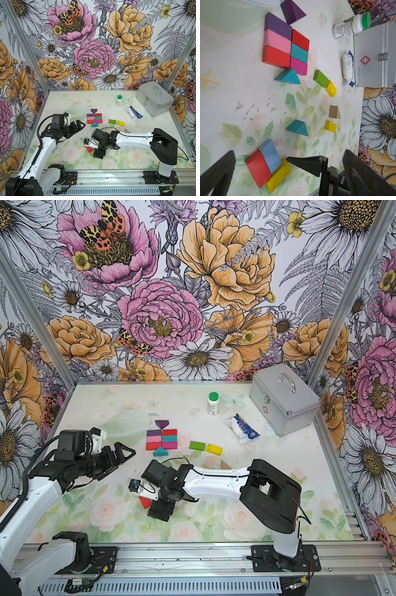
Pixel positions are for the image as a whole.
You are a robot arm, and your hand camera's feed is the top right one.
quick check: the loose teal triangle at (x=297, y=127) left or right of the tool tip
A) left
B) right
B
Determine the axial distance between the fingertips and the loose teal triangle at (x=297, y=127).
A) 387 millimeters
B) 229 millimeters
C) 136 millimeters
C
